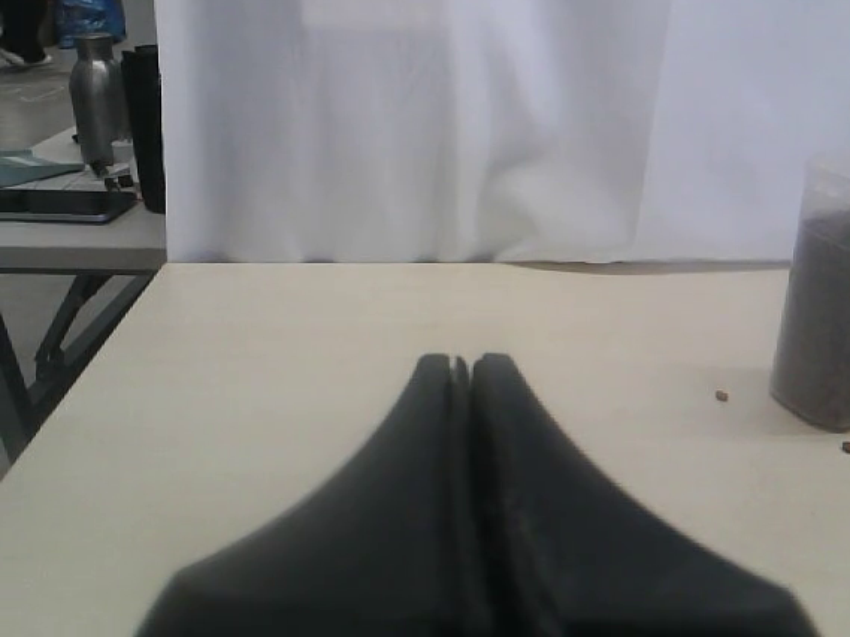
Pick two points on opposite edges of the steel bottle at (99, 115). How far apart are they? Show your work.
Physical span ~ 18.4 cm
Edge pixels: (88, 35), (107, 167)
Apparent span = sqrt((107 - 88)**2 + (167 - 35)**2) = 133 px
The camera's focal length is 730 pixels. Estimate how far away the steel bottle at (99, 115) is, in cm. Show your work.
Distance = focal length * physical span / apparent span = 730 * 18.4 / 133 = 101.0 cm
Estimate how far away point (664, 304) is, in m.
0.681
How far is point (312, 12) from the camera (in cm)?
65.0
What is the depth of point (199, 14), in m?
0.646
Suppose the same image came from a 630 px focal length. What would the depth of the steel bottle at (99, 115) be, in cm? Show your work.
Distance = focal length * physical span / apparent span = 630 * 18.4 / 133 = 87.2 cm
